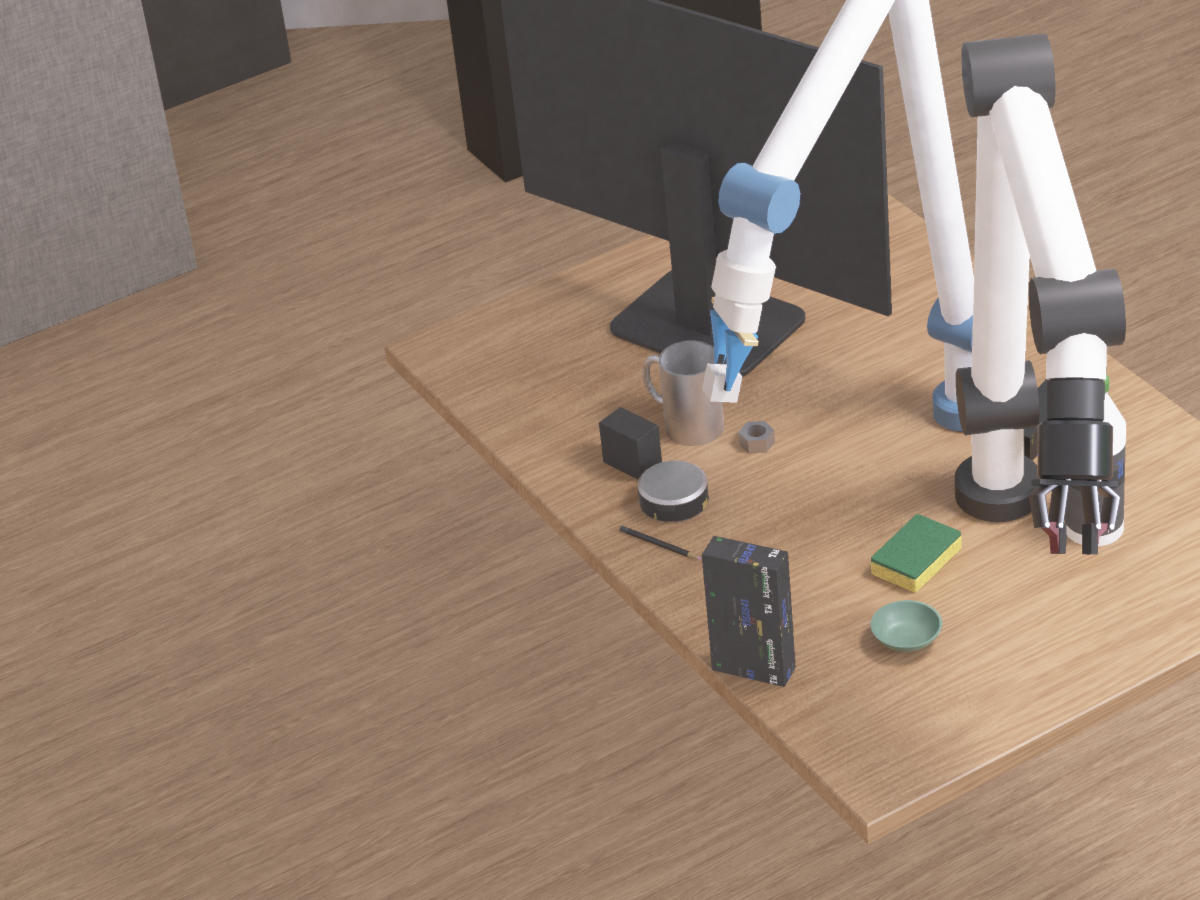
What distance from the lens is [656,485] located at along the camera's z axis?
3598mm

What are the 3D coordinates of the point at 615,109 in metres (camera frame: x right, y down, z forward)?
(0.020, -0.434, 3.784)

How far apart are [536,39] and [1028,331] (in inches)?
28.97

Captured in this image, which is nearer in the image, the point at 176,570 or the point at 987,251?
the point at 987,251

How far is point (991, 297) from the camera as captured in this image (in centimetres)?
332.3

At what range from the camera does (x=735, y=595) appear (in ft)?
10.796

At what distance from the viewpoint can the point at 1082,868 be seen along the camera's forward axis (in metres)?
4.295

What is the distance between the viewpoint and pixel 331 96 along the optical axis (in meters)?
6.193

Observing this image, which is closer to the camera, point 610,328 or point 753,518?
point 753,518

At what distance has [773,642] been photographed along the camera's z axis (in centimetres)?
331.1

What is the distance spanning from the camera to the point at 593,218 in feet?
18.843

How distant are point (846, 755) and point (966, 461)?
489 millimetres

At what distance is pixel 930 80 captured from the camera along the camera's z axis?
3.321m

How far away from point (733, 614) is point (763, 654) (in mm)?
60

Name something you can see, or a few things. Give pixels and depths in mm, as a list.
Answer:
- sponge (916, 552): 3469 mm
- nut (756, 437): 3678 mm

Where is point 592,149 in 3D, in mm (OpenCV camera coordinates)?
(-10, -390, 3853)

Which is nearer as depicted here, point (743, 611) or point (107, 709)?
point (743, 611)

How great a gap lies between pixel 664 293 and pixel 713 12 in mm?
2086
